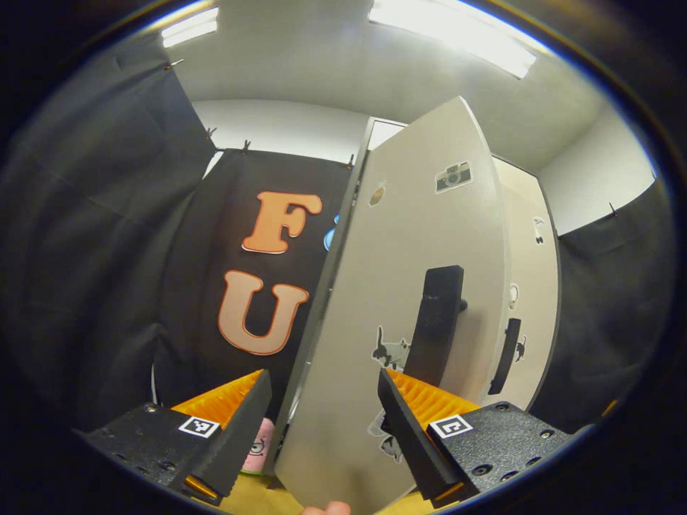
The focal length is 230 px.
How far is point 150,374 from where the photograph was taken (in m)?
0.500

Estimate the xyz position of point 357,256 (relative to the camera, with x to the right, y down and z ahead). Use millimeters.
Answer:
(20, -2, 318)

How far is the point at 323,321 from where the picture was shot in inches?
12.60

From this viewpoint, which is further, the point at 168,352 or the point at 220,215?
the point at 220,215

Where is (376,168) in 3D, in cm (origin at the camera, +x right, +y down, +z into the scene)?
(6.1, -17.9, 37.6)

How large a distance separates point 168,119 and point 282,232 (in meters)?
0.697

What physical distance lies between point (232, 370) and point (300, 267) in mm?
509

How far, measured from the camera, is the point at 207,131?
0.801 m

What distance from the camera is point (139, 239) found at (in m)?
0.523

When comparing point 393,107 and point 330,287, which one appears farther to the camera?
point 393,107

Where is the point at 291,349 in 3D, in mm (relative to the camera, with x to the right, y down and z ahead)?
(-173, 356, 707)

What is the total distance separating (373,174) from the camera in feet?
1.240

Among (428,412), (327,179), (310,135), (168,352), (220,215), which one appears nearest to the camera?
(428,412)

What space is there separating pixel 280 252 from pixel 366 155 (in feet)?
1.692

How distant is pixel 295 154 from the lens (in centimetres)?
109.7

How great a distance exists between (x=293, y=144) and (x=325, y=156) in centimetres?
20.9

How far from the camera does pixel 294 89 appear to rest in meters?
1.243

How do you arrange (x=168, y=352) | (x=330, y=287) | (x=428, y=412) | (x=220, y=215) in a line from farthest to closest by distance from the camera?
(x=220, y=215) → (x=168, y=352) → (x=330, y=287) → (x=428, y=412)

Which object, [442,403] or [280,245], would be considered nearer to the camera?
[442,403]

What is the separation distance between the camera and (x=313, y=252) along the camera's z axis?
2.714 feet

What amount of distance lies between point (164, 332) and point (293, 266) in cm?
56.9

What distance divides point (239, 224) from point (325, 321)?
68.8cm

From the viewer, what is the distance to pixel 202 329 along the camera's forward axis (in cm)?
68.2
